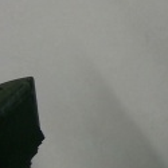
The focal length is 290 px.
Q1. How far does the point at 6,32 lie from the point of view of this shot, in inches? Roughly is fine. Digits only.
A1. 7

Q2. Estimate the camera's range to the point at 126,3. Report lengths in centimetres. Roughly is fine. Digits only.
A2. 16

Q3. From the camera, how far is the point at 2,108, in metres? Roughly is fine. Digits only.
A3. 0.08

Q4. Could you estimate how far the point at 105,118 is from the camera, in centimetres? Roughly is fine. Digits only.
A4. 15

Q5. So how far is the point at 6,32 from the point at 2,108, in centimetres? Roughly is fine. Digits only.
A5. 11

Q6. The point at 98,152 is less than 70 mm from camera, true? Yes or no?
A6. no

